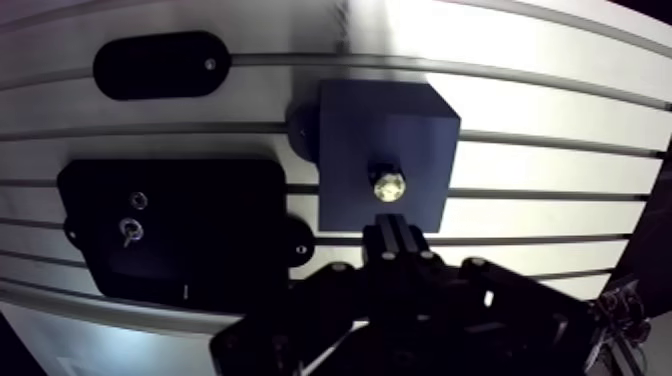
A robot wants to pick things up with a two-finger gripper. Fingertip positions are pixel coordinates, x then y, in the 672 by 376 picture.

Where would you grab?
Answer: [[161, 123], [171, 5]]

